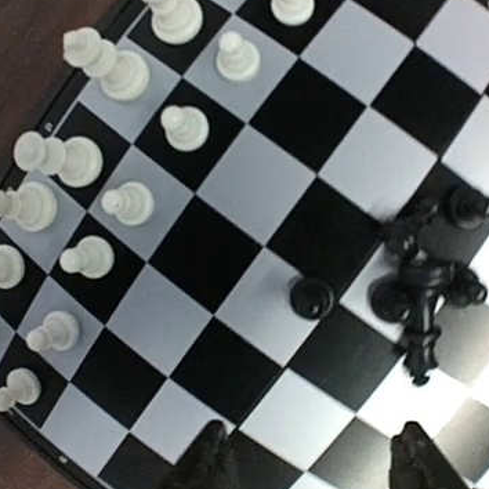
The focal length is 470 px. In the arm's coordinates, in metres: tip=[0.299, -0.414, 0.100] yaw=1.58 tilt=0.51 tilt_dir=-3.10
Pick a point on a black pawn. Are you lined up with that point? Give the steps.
Black pawn: at (312, 300)
Spot straight below the gripper: (317, 365)
Gap right in the image ≈ -0.001 m
Gap up in the image ≈ 0.026 m
Image right, in the arm's axes = (cos(yaw), sin(yaw)) = (cos(1.58), sin(1.58)) = (-0.009, 1.000)
Image up, in the arm's axes = (-sin(yaw), cos(yaw)) = (-1.000, -0.009)
Move = gap right × image right + gap up × image up = -0.001 × (-0.009, 1.000) + 0.026 × (-1.000, -0.009) = (-0.026, -0.001) m
New position = tip + move = (0.299, -0.414) + (-0.026, -0.001) = (0.273, -0.415) m
Distance to move = √((-0.026)² + (-0.001)²) = 0.026 m
Lined up (within 0.02 m)? 0.026 ≥ 0.02, so no
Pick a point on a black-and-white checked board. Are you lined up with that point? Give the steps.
Black-and-white checked board: at (416, 86)
Spot straight below the gripper: (317, 365)
Gap right in the image ≈ 0.038 m
Gap up in the image ≈ 0.103 m
Image right, in the arm's axes = (cos(yaw), sin(yaw)) = (cos(1.58), sin(1.58)) = (-0.009, 1.000)
Image up, in the arm's axes = (-sin(yaw), cos(yaw)) = (-1.000, -0.009)
Move = gap right × image right + gap up × image up = 0.038 × (-0.009, 1.000) + 0.103 × (-1.000, -0.009) = (-0.103, 0.037) m
New position = tip + move = (0.299, -0.414) + (-0.103, 0.037) = (0.196, -0.377) m
Distance to move = √((-0.103)² + 0.037²) = 0.109 m
Lined up (within 0.02 m)? 0.109 ≥ 0.02, so no
